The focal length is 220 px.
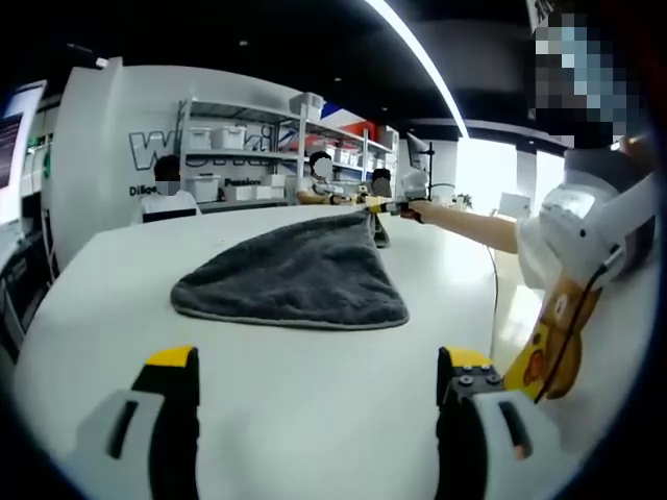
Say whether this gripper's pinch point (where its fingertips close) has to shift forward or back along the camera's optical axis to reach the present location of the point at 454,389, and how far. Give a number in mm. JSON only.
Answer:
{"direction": "back", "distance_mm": 63}

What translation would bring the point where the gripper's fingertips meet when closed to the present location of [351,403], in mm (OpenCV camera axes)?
(21, 67, 14)

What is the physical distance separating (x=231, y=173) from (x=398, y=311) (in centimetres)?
271.3

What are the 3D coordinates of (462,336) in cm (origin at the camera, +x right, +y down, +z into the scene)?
(16.1, 10.4, 21.3)

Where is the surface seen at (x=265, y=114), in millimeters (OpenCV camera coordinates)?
(-766, -1664, 2235)

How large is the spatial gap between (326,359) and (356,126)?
501.6 centimetres

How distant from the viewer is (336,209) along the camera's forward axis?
53.26 inches

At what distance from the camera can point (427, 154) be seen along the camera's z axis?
2122 mm

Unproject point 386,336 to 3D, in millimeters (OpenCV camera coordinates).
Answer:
(64, 95, 222)

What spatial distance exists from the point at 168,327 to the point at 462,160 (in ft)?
21.26

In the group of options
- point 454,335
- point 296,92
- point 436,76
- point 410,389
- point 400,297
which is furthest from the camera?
point 296,92

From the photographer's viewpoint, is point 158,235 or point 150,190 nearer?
point 158,235

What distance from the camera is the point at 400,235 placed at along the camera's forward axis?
74.3 centimetres

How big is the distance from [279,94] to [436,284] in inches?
138.48

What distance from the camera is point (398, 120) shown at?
466.7 centimetres

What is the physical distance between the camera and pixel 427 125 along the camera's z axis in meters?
4.95

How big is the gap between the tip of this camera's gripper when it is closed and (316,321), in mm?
120

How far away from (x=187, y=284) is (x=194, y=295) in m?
0.03

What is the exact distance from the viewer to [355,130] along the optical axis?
4.27 m

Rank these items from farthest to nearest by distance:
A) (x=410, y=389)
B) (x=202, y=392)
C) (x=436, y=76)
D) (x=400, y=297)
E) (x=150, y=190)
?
(x=436, y=76), (x=150, y=190), (x=400, y=297), (x=410, y=389), (x=202, y=392)

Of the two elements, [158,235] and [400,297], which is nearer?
[400,297]

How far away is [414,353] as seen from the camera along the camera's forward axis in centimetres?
19.4

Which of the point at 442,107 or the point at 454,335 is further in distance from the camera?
the point at 442,107

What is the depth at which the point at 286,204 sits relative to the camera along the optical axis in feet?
8.52

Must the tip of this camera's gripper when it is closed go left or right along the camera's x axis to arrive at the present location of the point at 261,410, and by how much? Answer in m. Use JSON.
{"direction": "left", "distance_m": 0.046}

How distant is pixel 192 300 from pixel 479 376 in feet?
0.98

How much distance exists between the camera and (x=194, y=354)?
0.09 meters
